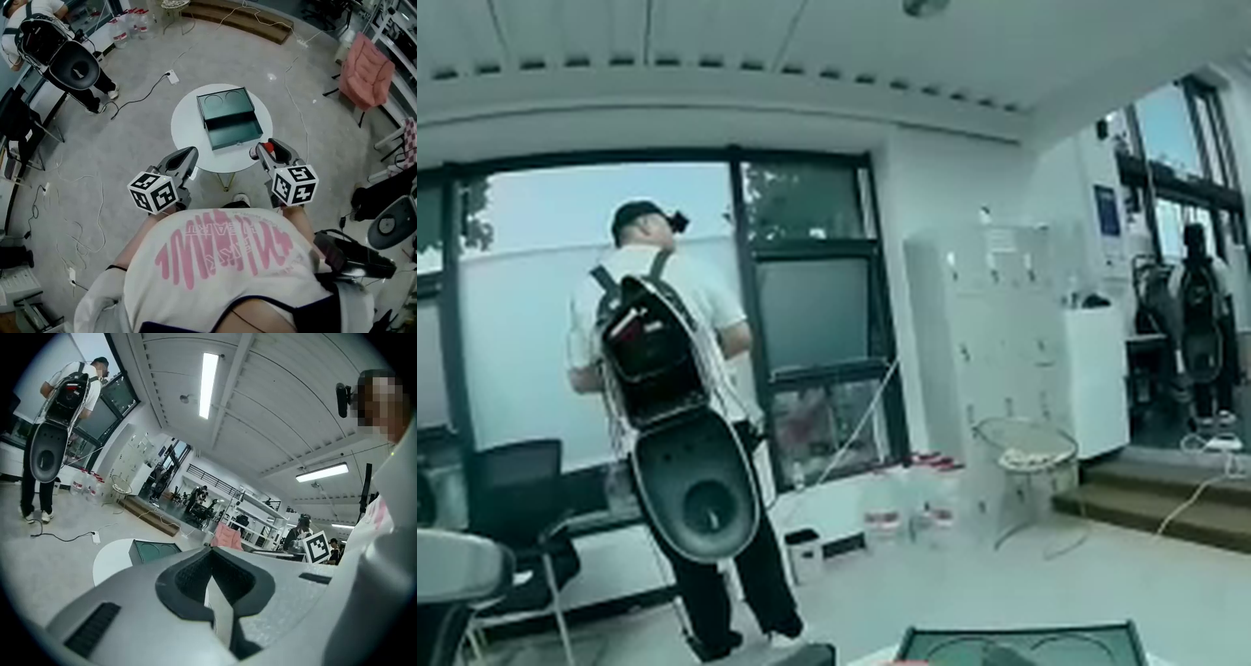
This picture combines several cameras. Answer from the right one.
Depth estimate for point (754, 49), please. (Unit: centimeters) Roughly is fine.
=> 266 cm or so.
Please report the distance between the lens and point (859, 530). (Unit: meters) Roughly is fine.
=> That's 2.76 m.
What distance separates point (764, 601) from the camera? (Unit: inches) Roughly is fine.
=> That's 65 in.
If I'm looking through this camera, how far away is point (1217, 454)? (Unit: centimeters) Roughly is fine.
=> Roughly 225 cm from the viewpoint.
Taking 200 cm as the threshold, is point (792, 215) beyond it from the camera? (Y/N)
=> Y
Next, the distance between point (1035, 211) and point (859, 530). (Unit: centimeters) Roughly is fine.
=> Straight line: 279 cm.
